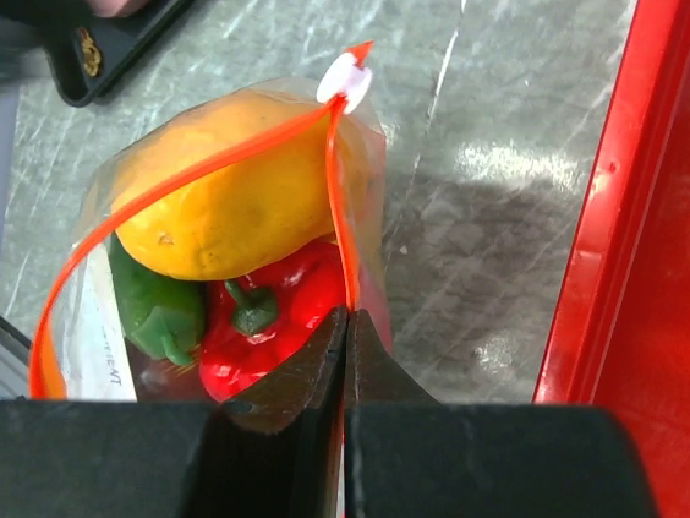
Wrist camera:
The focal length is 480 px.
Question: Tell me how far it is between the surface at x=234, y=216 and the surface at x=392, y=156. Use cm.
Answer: Estimated: 18.6 centimetres.

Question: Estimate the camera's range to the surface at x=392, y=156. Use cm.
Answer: That's 30.9 centimetres.

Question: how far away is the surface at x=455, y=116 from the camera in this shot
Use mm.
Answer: It's about 287 millimetres away.

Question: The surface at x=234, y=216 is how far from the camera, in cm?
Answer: Close to 14.2 centimetres.

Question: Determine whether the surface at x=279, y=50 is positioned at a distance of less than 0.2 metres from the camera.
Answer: no

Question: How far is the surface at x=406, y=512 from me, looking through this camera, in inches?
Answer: Around 1.2 inches.

